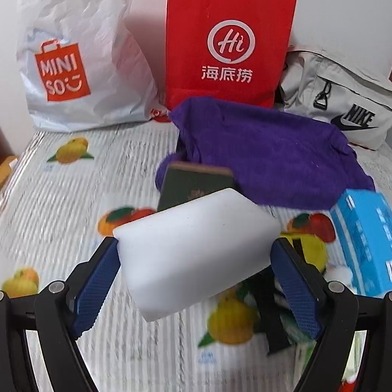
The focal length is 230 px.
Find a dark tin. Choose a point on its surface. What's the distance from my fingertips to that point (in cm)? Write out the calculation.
Where the fingertips would meet: pixel (195, 239), depth ≈ 13.1 cm
Dark tin: pixel (192, 185), depth ≈ 24.2 cm
Ahead = object depth - fingertip depth = 24.2 - 13.1 = 11.1 cm
Right of the fingertips ≈ -0.3 cm
Down from the fingertips ≈ -2.8 cm
Straight-line distance = √(ahead² + right² + down²) = √(11.1² + (-0.3)² + (-2.8)²) = 11.5 cm
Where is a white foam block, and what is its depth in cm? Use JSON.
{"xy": [199, 256], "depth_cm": 9.3}
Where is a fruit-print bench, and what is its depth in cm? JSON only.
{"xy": [58, 189], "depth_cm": 29.5}
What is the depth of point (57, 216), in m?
0.266
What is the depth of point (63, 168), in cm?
32.2
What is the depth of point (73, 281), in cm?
6.9
